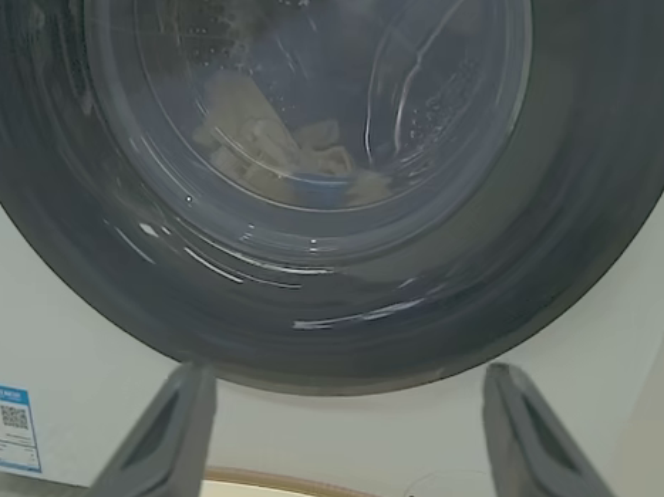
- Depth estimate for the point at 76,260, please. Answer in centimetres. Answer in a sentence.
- The depth of the point at 76,260 is 51.4 cm.
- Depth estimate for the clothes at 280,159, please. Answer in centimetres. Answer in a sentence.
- The depth of the clothes at 280,159 is 53.6 cm.
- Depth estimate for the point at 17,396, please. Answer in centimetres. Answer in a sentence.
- The depth of the point at 17,396 is 64.9 cm.
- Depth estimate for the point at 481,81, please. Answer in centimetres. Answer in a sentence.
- The depth of the point at 481,81 is 46.7 cm.
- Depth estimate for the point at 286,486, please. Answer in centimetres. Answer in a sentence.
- The depth of the point at 286,486 is 57.0 cm.
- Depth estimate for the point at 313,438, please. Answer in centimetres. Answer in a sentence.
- The depth of the point at 313,438 is 61.5 cm.
